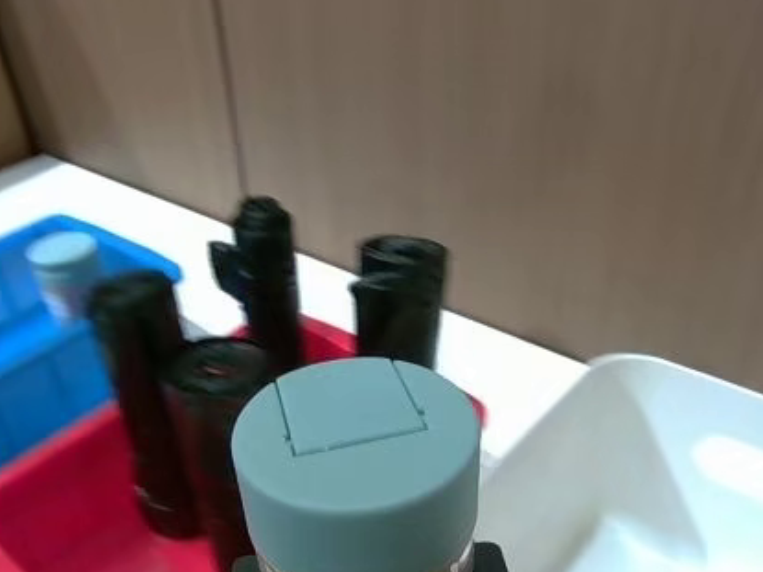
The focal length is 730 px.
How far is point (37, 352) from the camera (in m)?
0.473
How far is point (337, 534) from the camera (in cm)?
11.9
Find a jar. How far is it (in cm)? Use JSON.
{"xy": [352, 449], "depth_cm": 12.6}
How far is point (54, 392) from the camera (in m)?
0.495
